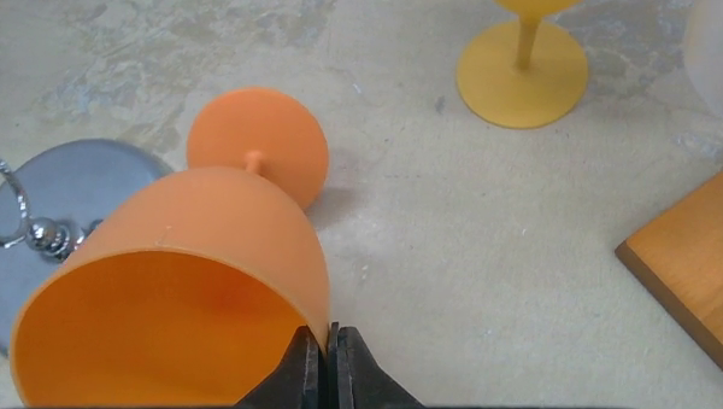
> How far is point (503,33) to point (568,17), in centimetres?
4.0 centimetres
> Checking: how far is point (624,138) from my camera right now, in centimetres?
29.5 centimetres
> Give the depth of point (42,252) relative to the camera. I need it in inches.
11.6 inches
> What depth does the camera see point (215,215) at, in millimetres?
131 millimetres
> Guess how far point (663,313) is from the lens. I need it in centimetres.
25.9 centimetres
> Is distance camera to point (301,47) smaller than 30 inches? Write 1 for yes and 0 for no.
1
